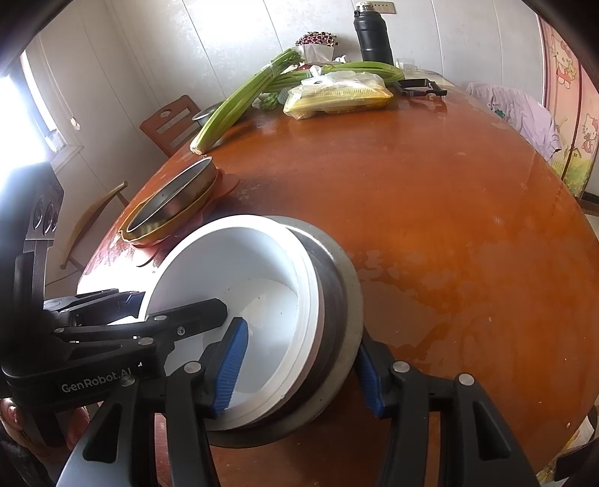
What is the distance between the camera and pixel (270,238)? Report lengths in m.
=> Somewhere near 0.114 m.
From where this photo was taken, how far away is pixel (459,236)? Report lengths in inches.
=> Roughly 6.3 in.
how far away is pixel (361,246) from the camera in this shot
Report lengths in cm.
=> It's 18.1 cm away.
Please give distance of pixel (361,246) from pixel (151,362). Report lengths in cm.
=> Best guess: 16.2 cm.
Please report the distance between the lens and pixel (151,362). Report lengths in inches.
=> Looks like 2.8 in.
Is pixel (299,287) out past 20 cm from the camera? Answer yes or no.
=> No.
